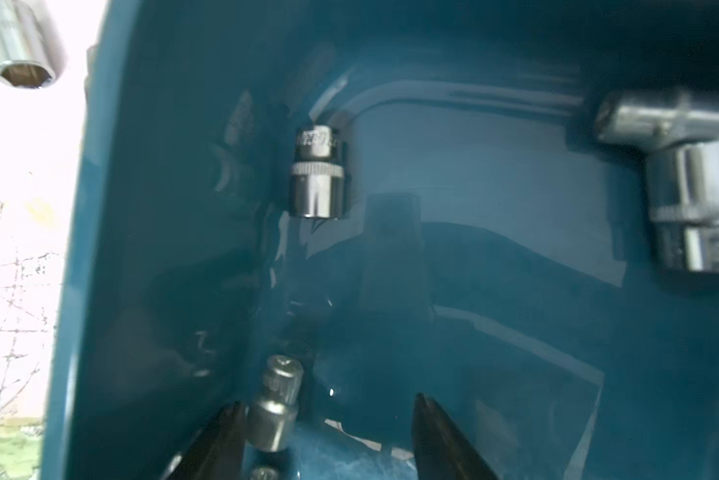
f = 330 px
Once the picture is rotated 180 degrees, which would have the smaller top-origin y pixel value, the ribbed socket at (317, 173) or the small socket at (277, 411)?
the small socket
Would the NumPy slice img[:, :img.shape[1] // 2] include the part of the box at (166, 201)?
yes
